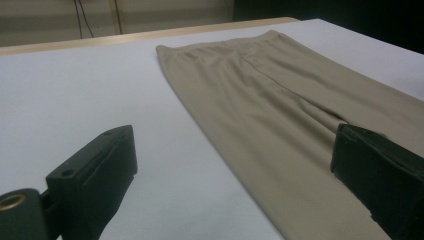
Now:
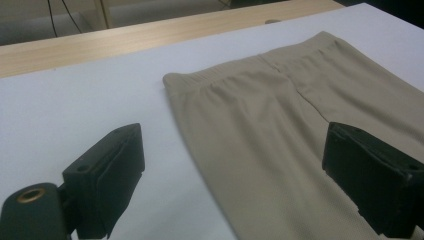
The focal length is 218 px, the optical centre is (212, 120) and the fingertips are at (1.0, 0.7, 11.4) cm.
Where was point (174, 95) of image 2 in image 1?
[161, 55]
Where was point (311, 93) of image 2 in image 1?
[250, 58]
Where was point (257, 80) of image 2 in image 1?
[215, 51]
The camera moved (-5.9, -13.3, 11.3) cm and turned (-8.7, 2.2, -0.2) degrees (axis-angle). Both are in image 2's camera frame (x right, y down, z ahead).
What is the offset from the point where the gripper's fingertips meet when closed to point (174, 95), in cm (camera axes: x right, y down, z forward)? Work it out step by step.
Match in image 1: (161, 55)
Lens distortion: small
Without the rotation = (161, 55) rotated by (8.7, -2.2, 0.2) degrees = (149, 16)
Disparity in y = 16 − 95 = -79 px
Pixels from centre = 16 − 120 = -104 px
Depth = (focal length × move down − pixels from centre × move ahead) / disparity = (218 × (-13.3) − (-104) × 11.3) / (-79) = (-2899.4 − (-1175.2)) / (-79) = -1724.2 / (-79) = 21.8 cm
Right of the camera = (x − centre x) × depth / focal length = (174 − 212) × 21.8 / 218 = -3.8 cm
Down from the camera = (y − centre y) × depth / focal length = (95 − 120) × 21.8 / 218 = -2.5 cm
From the fingertips = (right, down, depth) − fingertips = (-3.8, -2.5, 21.8) − (1.0, 0.7, 11.4) = (-4.8, -3.2, 10.4) cm
If I closed now, would that point be between the fingertips? no
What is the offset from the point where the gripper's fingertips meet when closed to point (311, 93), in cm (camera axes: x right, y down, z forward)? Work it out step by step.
Match in image 1: (250, 58)
Lens distortion: small
Without the rotation = (250, 58) rotated by (8.7, -2.2, 0.2) degrees = (244, 21)
Disparity in y = 21 − 93 = -72 px
Pixels from centre = 21 − 120 = -99 px
Depth = (focal length × move down − pixels from centre × move ahead) / disparity = (218 × (-13.3) − (-99) × 11.3) / (-72) = (-2899.4 − (-1118.7)) / (-72) = -1780.7 / (-72) = 24.7 cm
Right of the camera = (x − centre x) × depth / focal length = (311 − 212) × 24.7 / 218 = 11.2 cm
Down from the camera = (y − centre y) × depth / focal length = (93 − 120) × 24.7 / 218 = -3.1 cm
From the fingertips = (right, down, depth) − fingertips = (11.2, -3.1, 24.7) − (1.0, 0.7, 11.4) = (10.2, -3.8, 13.3) cm
If I closed now, would that point be between the fingertips? no
